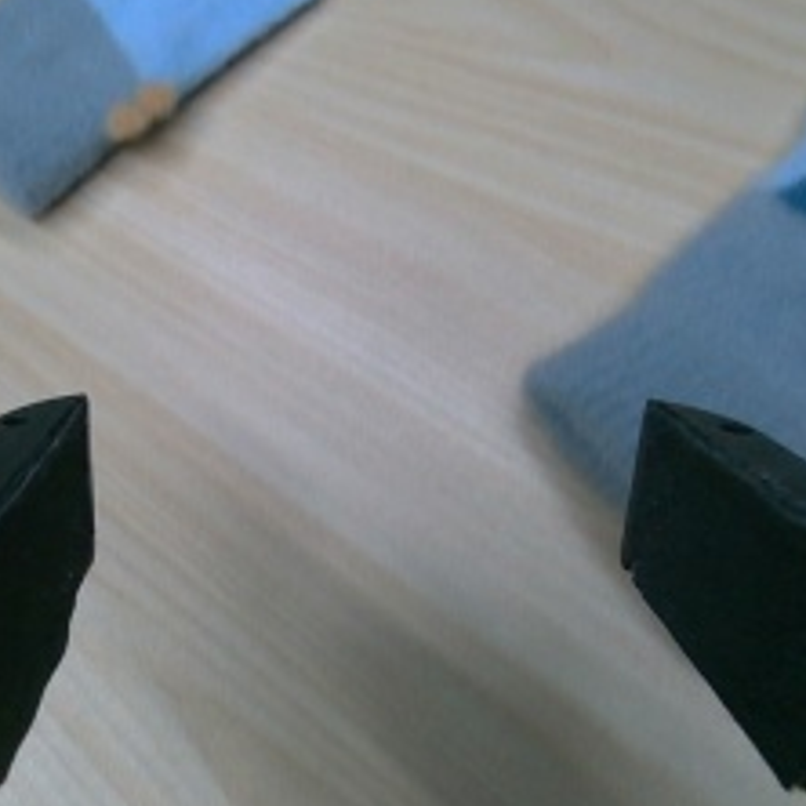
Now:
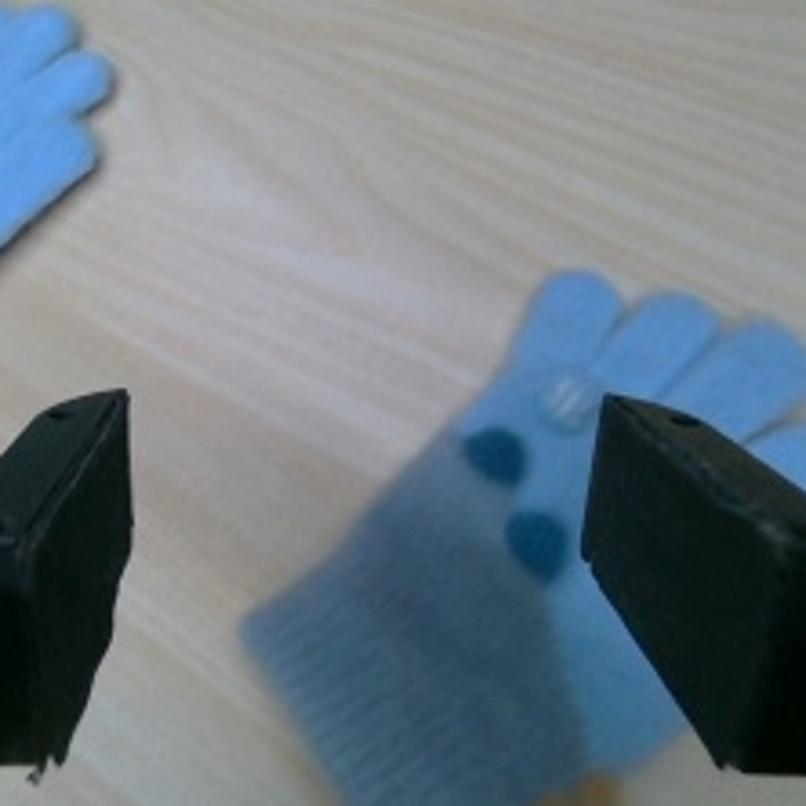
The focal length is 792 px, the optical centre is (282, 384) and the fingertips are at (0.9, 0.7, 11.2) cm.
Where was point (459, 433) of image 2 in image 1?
[769, 188]
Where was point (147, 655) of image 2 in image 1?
[407, 427]
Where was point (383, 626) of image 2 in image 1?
[704, 366]
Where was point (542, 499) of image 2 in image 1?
out of view
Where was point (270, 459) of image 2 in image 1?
[532, 241]
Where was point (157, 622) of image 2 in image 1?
[415, 396]
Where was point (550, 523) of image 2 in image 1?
out of view
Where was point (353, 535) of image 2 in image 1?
[653, 286]
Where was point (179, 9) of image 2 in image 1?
out of view
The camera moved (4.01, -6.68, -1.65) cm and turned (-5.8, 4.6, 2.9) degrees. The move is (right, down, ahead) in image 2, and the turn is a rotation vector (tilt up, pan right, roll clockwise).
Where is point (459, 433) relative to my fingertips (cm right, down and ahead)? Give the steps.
In image 1: (769, 188)
Lens distortion: small
Without the rotation = (769, 188) rotated by (5.8, -4.6, -2.9) degrees = (687, 88)
Parallax in y = 88 - 433 = -345 px
Pixels from centre = 88 - 384 = -296 px
Depth = (focal length * move down - pixels from centre * move ahead) / parallax = (792 * (-6.68) - (-296) * (-1.65)) / (-345) = (-5290.56 - 488.4) / (-345) = -5778.96 / (-345) = 16.8 cm
Right of the camera = (x - centre x) * depth / focal length = (459 - 282) * 16.8 / 792 = 3.8 cm
Down from the camera = (y - centre y) * depth / focal length = (433 - 384) * 16.8 / 792 = 1.0 cm
Offset = (right, down, depth) - fingertips = (3.8, 1.0, 16.8) - (0.9, 0.7, 11.2) = (2.9, 0.3, 5.6) cm
If I closed now, would that point be between the fingertips? no
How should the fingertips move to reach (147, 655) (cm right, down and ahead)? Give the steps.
In image 1: (407, 427)
Lens distortion: small
Without the rotation = (407, 427) rotated by (5.8, -4.6, -2.9) degrees = (342, 342)
Parallax in y = 342 - 655 = -313 px
Pixels from centre = 342 - 384 = -42 px
Depth = (focal length * move down - pixels from centre * move ahead) / parallax = (792 * (-6.68) - (-42) * (-1.65)) / (-313) = (-5290.56 - 69.3) / (-313) = -5359.86 / (-313) = 17.1 cm
Right of the camera = (x - centre x) * depth / focal length = (147 - 282) * 17.1 / 792 = -2.9 cm
Down from the camera = (y - centre y) * depth / focal length = (655 - 384) * 17.1 / 792 = 5.9 cm
Offset = (right, down, depth) - fingertips = (-2.9, 5.9, 17.1) - (0.9, 0.7, 11.2) = (-3.8, 5.2, 5.9) cm
If I closed now, would that point be between the fingertips? no
